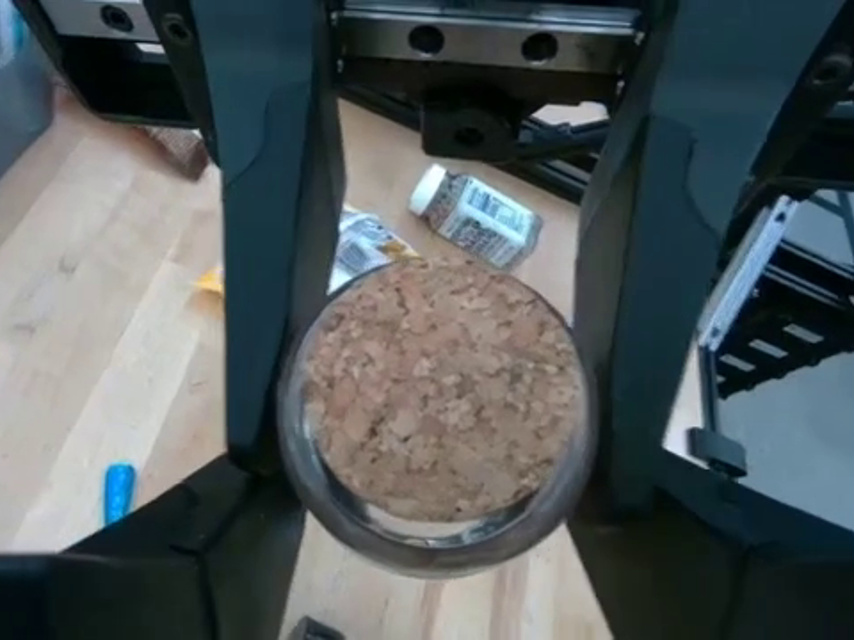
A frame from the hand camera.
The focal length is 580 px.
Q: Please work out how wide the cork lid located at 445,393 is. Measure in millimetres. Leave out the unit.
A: 30
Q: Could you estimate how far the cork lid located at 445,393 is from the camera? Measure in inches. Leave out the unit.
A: 2.4
